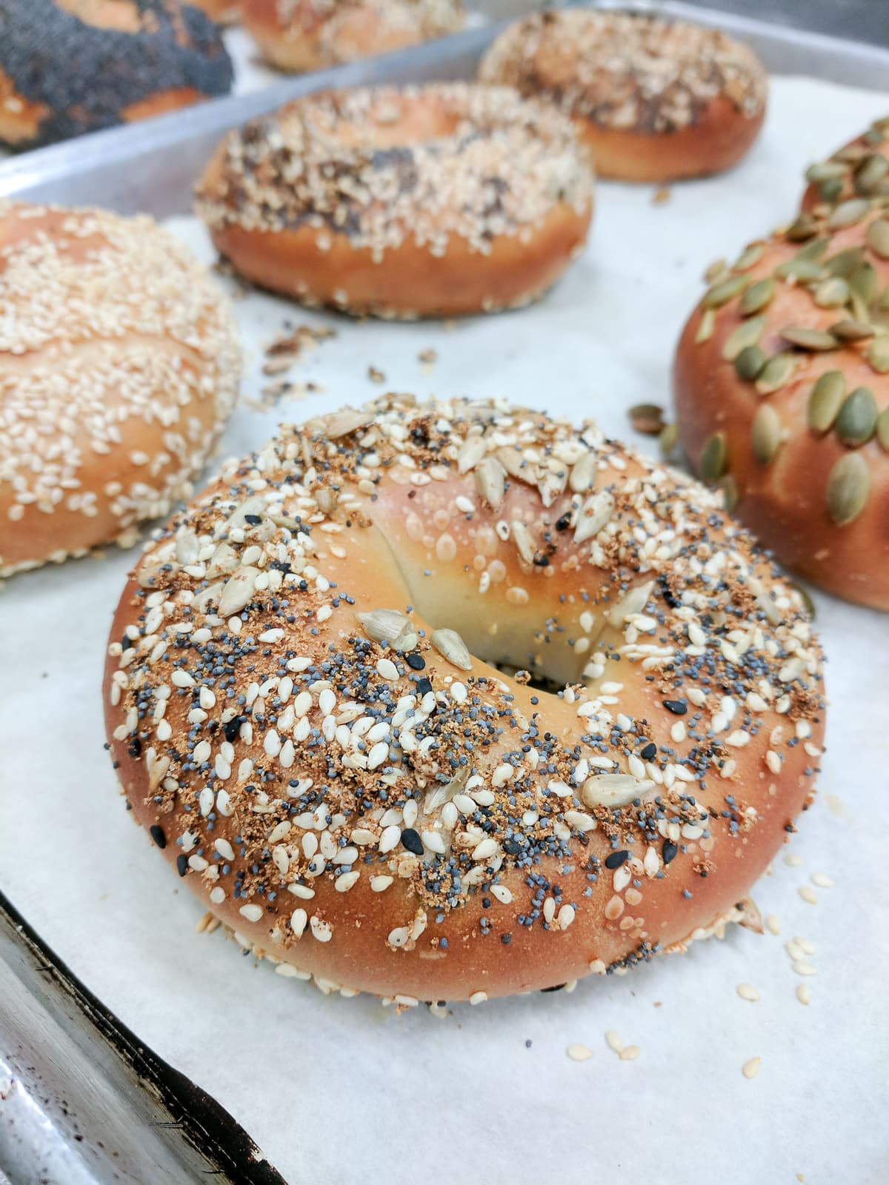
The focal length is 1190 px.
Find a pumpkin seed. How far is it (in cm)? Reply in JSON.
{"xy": [847, 489], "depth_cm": 20.8}
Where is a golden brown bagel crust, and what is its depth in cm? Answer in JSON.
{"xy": [442, 740], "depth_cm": 16.7}
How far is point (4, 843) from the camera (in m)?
0.190
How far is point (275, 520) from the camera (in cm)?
18.9
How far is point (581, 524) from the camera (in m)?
0.194
